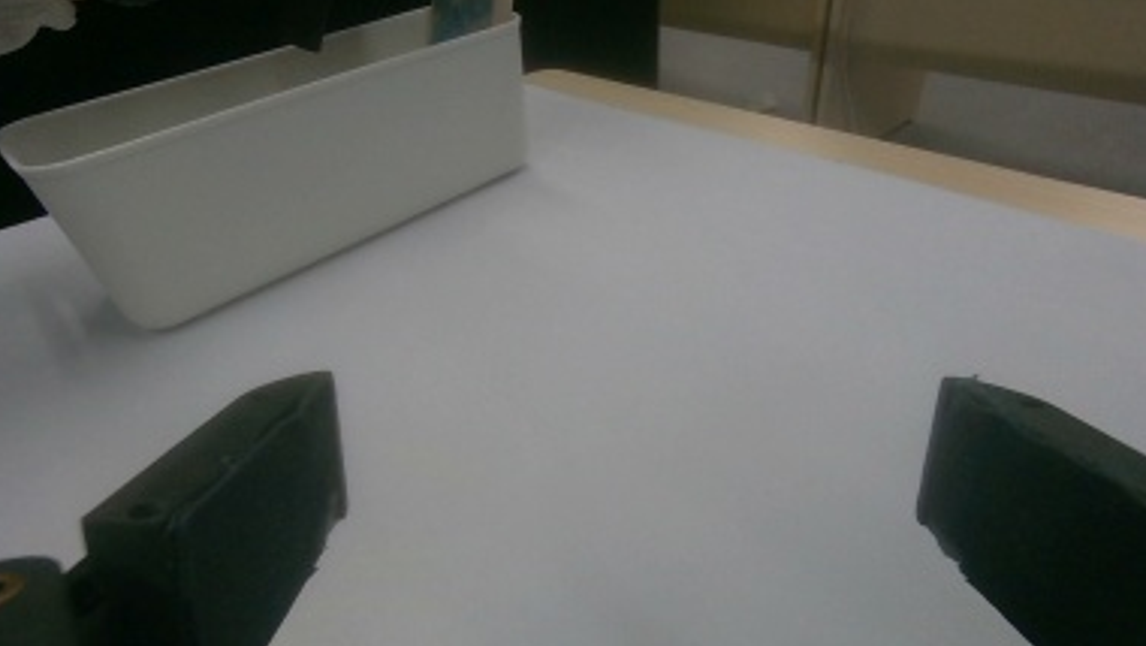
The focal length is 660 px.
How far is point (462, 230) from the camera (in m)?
0.395
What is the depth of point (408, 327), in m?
0.324
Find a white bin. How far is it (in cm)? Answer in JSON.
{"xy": [212, 176], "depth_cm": 31.6}
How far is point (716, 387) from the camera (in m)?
0.270
